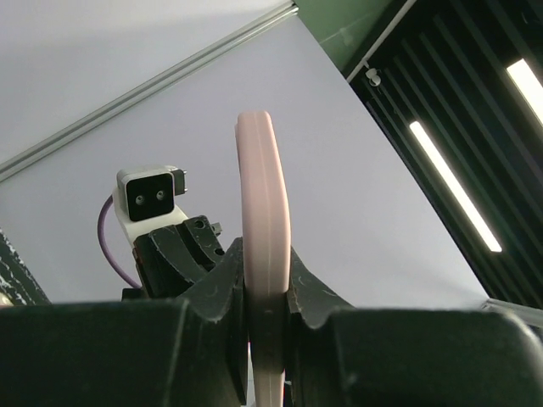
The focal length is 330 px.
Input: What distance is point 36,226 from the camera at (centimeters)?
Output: about 81.0 cm
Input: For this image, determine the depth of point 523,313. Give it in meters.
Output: about 0.813 m
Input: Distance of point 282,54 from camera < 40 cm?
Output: no
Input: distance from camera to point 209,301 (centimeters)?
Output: about 8.1 cm
